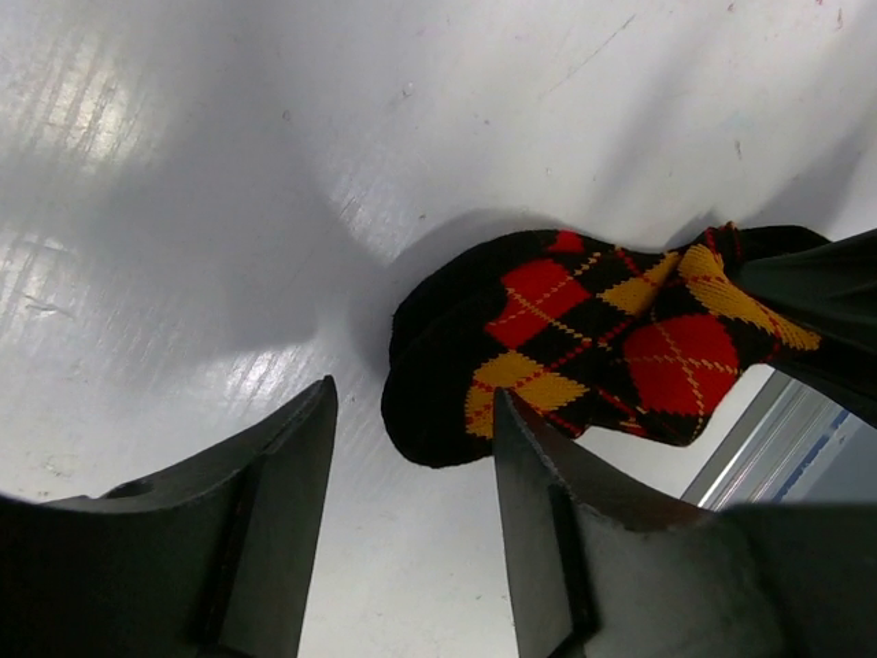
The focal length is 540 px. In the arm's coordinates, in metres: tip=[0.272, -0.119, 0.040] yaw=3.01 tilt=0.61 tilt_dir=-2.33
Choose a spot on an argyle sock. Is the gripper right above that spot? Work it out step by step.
Argyle sock: pixel (610, 336)
Where the gripper would land: (396, 369)
Error right in the image ~ 0.085 m
Error up in the image ~ -0.004 m
Image right, in the arm's axes = (cos(yaw), sin(yaw)) = (cos(3.01), sin(3.01)) = (-0.991, 0.131)
Image up, in the arm's axes = (-sin(yaw), cos(yaw)) = (-0.131, -0.991)
Move = error right * image right + error up * image up = 0.085 * (-0.991, 0.131) + (-0.004) * (-0.131, -0.991) = (-0.084, 0.015) m
Target = tip + move = (0.272, -0.119) + (-0.084, 0.015) = (0.188, -0.104) m
Length of the move = sqrt((-0.084)**2 + 0.015**2) = 0.085 m
Lined up (within 0.02 m)? 0.085 >= 0.02, so no
